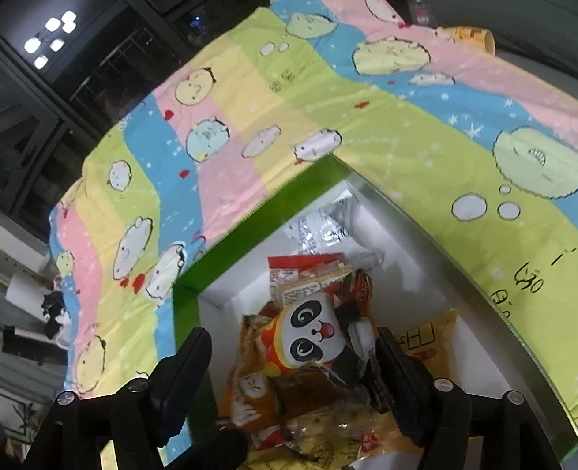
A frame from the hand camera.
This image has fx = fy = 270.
[request] Estimate the real-world distance between the spot at (459, 222) and the panda packet located at (312, 332). Answer in centimetres. Leave out the unit.
[reply] 17.7
[request] Estimate the real-world distance between the spot at (438, 321) and the spot at (95, 383). Answer in centimetres. Leave out the unit.
[reply] 56.1
[request] Estimate the real-world distance between the spot at (485, 234) and the spot at (278, 111). Answer in centimetres. Leave out the unit.
[reply] 44.2
[request] Estimate the real-world distance between the spot at (409, 469) and the spot at (99, 367). Answer in centimetres. Leave out the unit.
[reply] 53.0
[request] Please tell me the depth of the panda packet located at (312, 332) as seen from the camera. Answer in centimetres. Leave out the unit.
[reply] 11.4
[request] Depth ordering question: the spot at (95, 383) in front of the spot at (459, 222) relative to the camera? Return a boolean.
[reply] false
